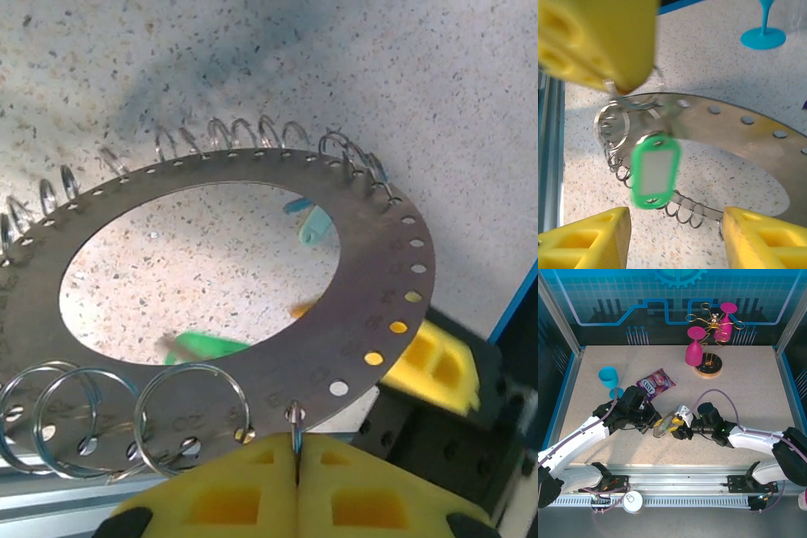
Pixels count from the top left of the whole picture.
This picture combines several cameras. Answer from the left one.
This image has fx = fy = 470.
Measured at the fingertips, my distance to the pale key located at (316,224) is 23 centimetres.
